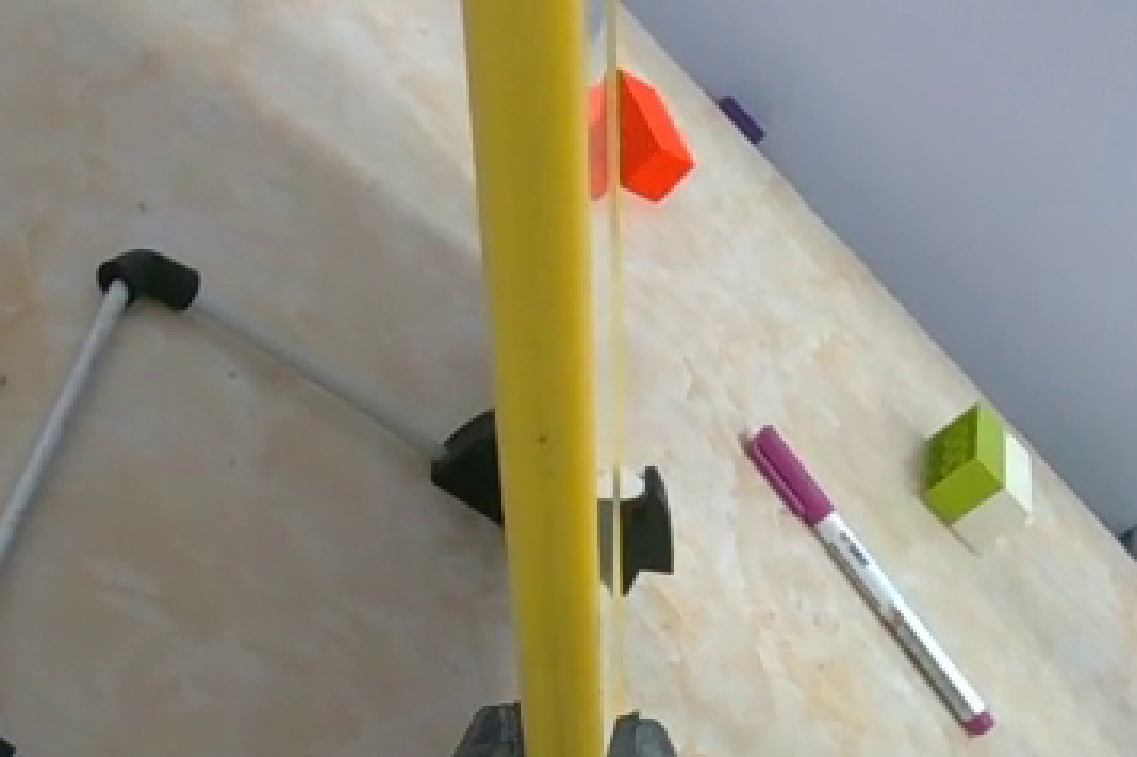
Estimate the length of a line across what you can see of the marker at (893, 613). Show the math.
Actual size ≈ 14.1 cm
Opposite edges: (757, 436), (985, 732)
Size in pixels = sqrt((985 - 757)^2 + (732 - 436)^2) = 374 px
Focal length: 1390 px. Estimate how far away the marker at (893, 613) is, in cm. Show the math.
Depth = focal length * actual size / size in pixels = 1390 * 14.1 / 374 = 52.4 cm
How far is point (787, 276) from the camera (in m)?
0.680
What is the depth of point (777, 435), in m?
0.531
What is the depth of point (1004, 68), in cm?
76.7
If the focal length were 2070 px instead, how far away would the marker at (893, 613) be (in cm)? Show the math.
Depth = focal length * actual size / size in pixels = 2070 * 14.1 / 374 = 78.0 cm
